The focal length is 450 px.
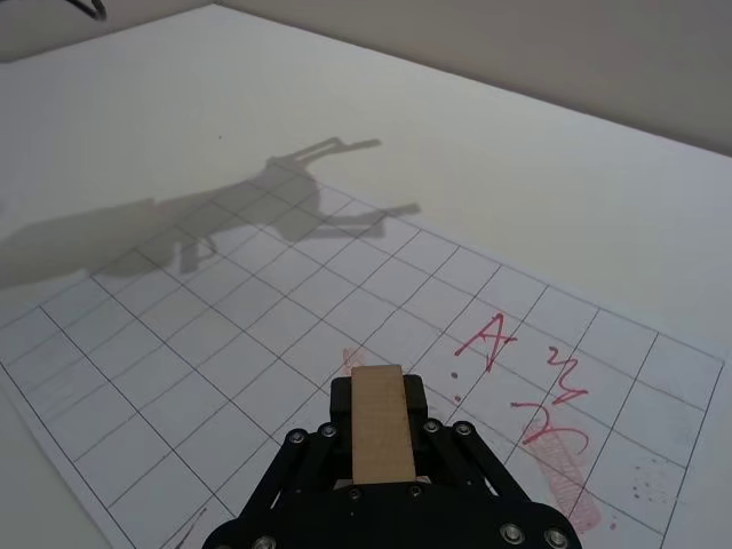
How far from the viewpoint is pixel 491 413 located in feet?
0.605

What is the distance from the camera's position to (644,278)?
0.231 metres

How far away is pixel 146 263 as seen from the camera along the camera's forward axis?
0.256 meters

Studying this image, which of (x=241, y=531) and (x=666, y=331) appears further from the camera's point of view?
(x=666, y=331)

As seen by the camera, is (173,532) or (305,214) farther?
(305,214)

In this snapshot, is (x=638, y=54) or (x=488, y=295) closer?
(x=488, y=295)

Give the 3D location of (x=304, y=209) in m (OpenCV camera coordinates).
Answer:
(-0.037, -0.041, 0.282)

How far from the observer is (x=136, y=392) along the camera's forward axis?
0.652 ft

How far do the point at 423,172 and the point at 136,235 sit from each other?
18.7cm

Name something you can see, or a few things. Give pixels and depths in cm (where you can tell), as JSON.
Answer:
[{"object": "thin grid", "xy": [228, 344], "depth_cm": 21.4}, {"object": "small wooden block", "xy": [376, 423]}]

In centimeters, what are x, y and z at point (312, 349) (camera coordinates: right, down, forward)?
(-2.4, 3.5, 21.0)

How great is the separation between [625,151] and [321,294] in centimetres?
22.9

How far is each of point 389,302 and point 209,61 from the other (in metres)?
0.370

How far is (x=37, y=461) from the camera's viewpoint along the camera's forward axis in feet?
0.590

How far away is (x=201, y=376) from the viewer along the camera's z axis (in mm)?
202

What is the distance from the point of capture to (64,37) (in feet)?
1.697

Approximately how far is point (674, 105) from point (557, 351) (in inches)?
8.55

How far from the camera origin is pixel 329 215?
27.7 cm
